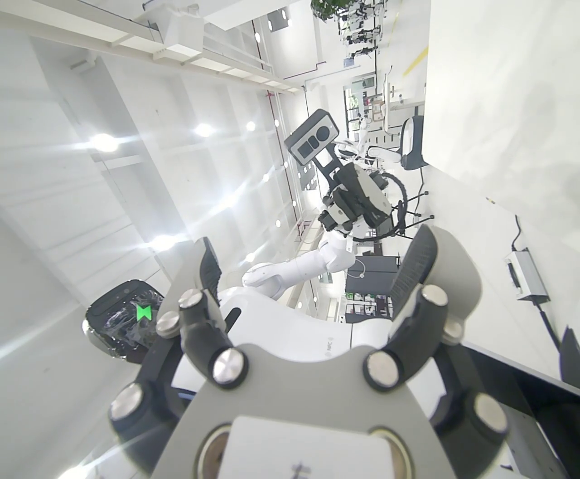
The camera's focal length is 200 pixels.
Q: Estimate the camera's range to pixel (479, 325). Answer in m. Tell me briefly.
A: Seen from the camera, pixel (479, 325) lies at a depth of 1.727 m.
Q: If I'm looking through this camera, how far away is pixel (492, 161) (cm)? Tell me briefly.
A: From the viewpoint of this photo, pixel (492, 161) is 28.0 cm away.
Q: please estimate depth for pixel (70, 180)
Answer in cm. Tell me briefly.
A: The distance from the camera to pixel (70, 180) is 292.5 cm.
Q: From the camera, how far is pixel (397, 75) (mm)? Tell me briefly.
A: Pixel (397, 75) has a depth from the camera of 3986 mm.
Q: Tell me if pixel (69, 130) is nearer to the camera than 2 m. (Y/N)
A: N
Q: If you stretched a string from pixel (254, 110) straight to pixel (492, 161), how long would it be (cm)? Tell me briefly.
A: The vector from pixel (254, 110) to pixel (492, 161) has a length of 696.4 cm.
